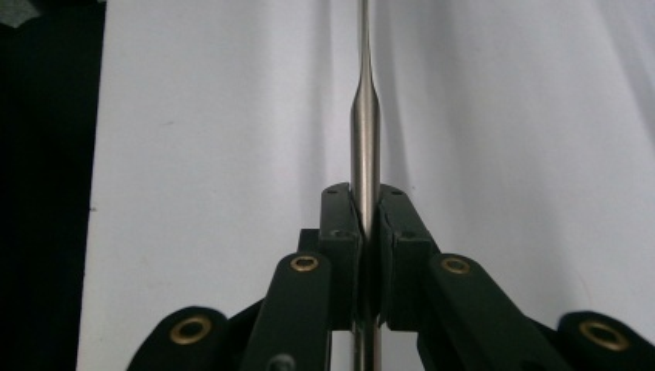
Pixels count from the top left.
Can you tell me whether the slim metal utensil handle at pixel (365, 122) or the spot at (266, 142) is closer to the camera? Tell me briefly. the slim metal utensil handle at pixel (365, 122)
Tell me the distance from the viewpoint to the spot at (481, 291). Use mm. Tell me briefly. 60 mm from the camera.
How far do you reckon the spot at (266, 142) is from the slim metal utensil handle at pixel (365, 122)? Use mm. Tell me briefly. Close to 59 mm.
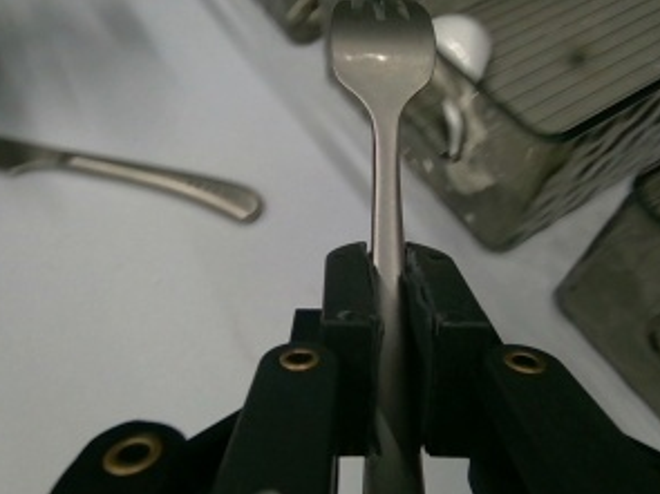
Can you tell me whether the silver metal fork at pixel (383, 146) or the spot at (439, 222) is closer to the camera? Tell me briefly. the silver metal fork at pixel (383, 146)
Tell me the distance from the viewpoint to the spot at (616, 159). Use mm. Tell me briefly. 203 mm from the camera.
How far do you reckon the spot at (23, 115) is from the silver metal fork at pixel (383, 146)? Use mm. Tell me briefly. Close to 267 mm.
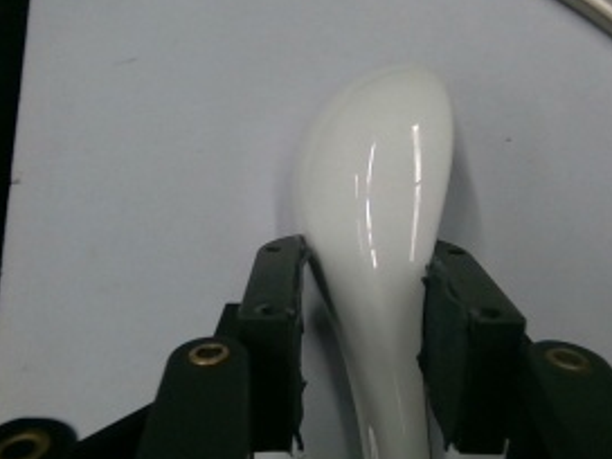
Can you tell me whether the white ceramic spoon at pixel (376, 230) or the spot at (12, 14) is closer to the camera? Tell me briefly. the white ceramic spoon at pixel (376, 230)
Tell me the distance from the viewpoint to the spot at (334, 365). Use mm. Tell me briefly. 90 mm from the camera.
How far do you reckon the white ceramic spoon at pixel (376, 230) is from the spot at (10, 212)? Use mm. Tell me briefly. Close to 92 mm.
